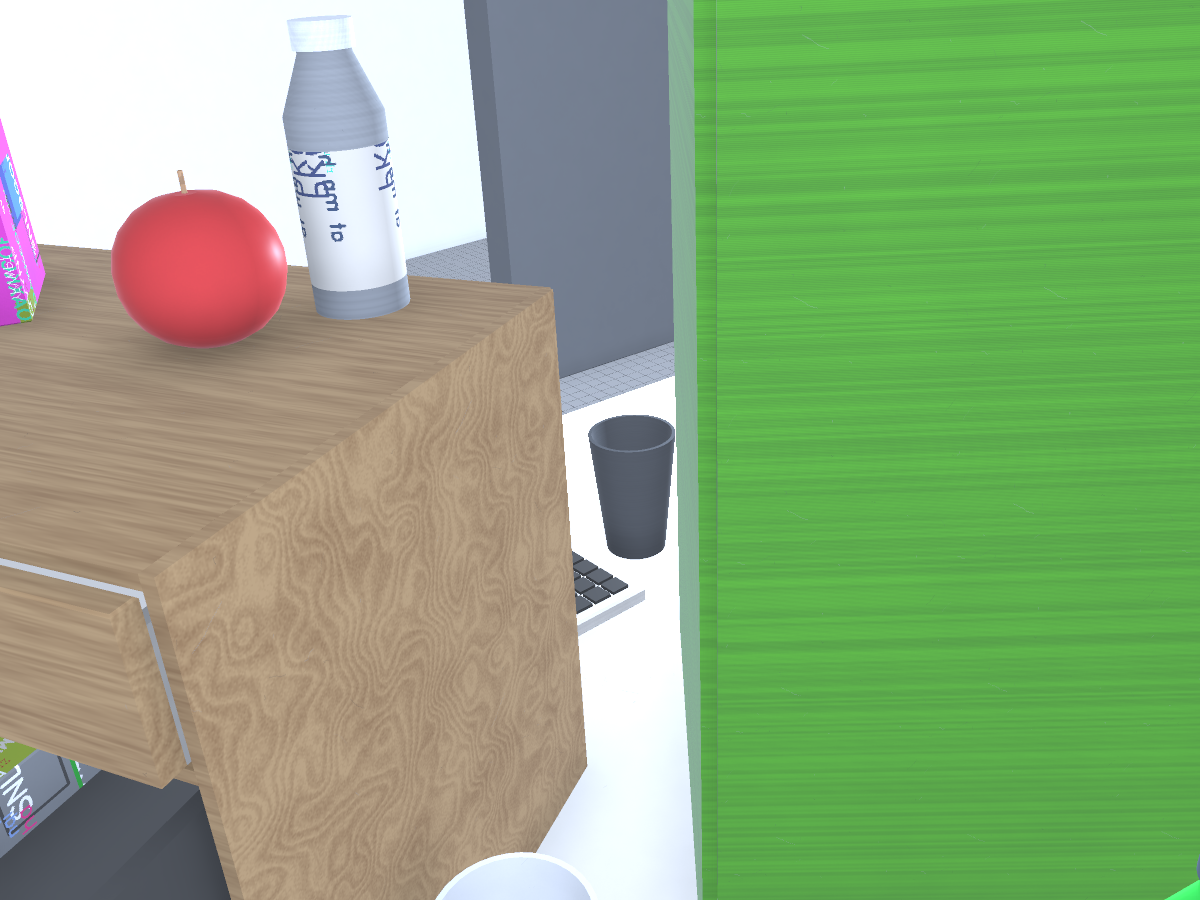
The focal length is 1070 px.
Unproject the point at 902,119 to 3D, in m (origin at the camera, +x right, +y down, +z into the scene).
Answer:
(0.102, -0.111, 0.362)

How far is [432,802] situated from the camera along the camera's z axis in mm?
520

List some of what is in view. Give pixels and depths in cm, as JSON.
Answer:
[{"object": "bottle", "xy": [343, 175], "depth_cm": 51.0}]

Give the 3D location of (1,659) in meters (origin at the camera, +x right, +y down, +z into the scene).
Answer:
(-0.204, 0.071, 0.366)

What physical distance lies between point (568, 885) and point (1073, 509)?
0.923ft

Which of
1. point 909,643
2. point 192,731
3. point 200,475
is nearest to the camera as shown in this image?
point 192,731

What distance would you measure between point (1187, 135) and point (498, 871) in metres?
0.419

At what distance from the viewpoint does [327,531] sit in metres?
0.412

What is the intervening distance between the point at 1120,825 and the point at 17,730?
1.546 feet

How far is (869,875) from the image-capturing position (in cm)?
51.9

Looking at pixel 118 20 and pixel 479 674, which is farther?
pixel 118 20

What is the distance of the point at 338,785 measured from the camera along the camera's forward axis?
442 millimetres

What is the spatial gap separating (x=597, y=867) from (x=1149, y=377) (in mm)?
420

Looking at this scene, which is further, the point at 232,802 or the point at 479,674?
the point at 479,674

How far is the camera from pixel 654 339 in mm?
3172

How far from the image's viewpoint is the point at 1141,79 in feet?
1.161

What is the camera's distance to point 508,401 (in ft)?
1.766

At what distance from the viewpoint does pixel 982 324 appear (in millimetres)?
393
